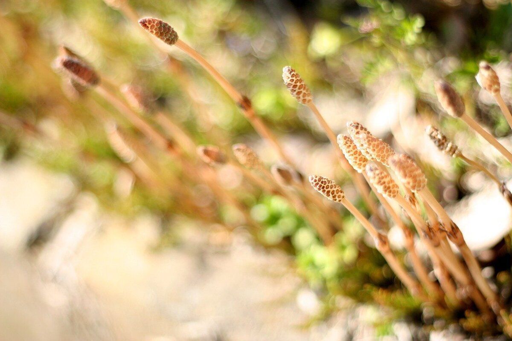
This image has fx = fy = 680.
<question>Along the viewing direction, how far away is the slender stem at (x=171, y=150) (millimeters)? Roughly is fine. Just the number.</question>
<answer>371</answer>
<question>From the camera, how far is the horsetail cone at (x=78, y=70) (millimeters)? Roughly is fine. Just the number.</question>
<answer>308</answer>
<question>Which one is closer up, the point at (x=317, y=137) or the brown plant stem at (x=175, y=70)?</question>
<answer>brown plant stem at (x=175, y=70)</answer>
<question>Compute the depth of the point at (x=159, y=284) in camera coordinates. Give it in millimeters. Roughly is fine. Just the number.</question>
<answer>423</answer>
